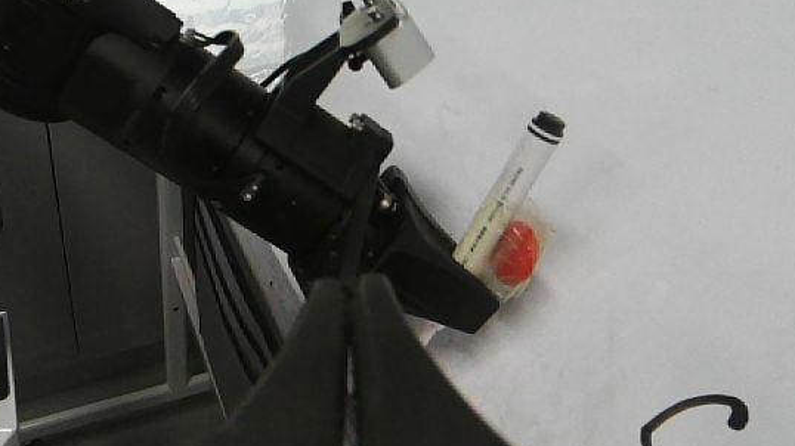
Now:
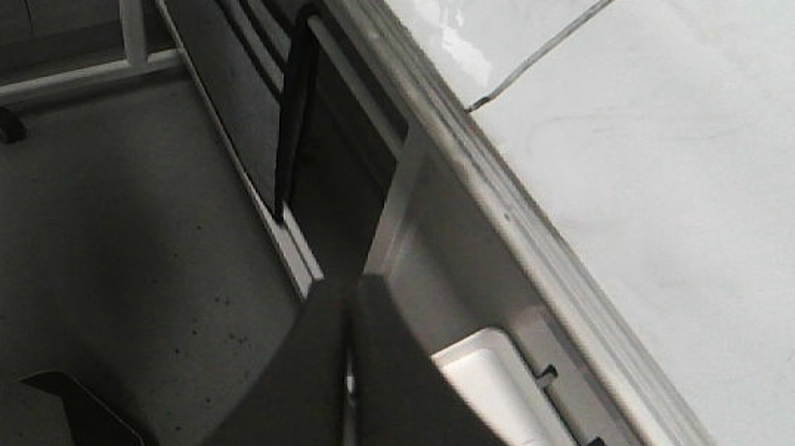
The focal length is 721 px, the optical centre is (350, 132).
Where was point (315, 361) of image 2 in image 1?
on the gripper
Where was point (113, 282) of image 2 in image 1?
out of view
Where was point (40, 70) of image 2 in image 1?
[81, 394]
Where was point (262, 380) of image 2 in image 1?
on the gripper
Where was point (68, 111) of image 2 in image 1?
[103, 439]
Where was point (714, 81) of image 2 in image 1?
out of view
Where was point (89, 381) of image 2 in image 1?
out of view
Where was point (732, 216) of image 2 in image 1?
out of view
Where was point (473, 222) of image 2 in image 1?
out of view
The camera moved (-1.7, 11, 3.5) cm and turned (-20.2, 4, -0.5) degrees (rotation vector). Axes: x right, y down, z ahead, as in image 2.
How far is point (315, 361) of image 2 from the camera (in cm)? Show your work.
Match in image 1: it moves with the camera, so can't triangulate
Estimated depth ≈ 8.6 cm
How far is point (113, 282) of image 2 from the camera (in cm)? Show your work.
Match in image 1: out of view, so can't triangulate
Estimated depth ≈ 119.4 cm
